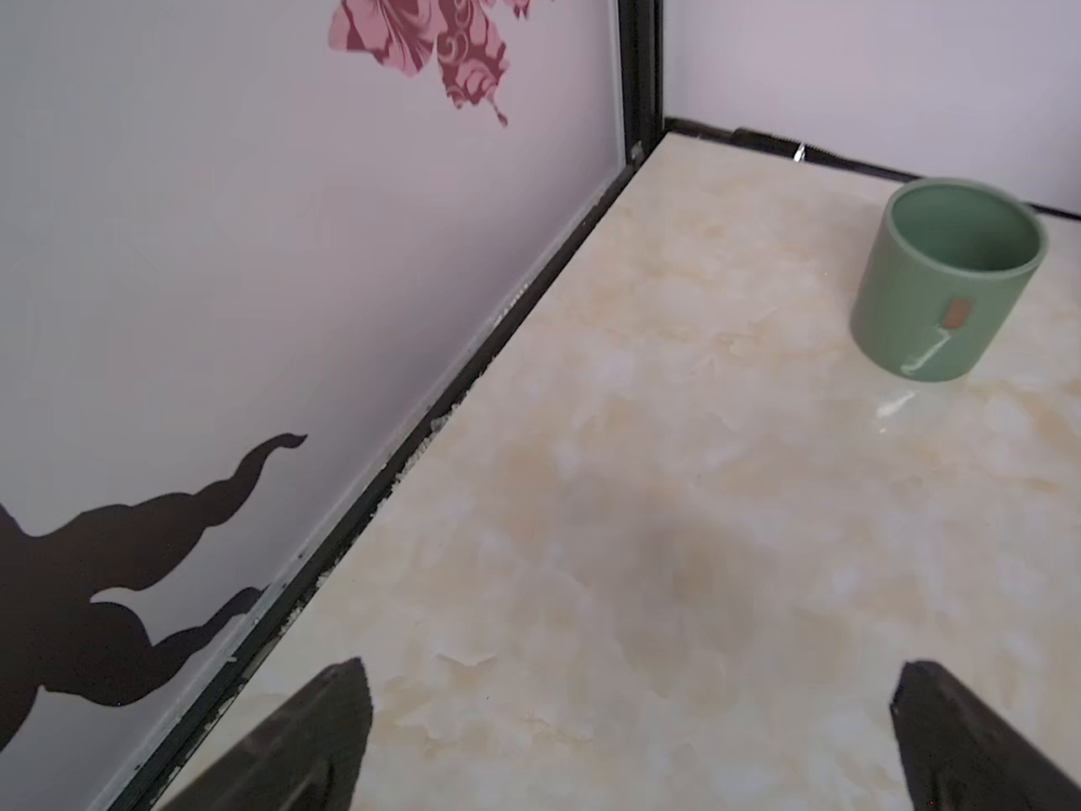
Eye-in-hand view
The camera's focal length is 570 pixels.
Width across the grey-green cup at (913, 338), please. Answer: 3.0 inches
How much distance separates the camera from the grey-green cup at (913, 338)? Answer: 12.4 inches
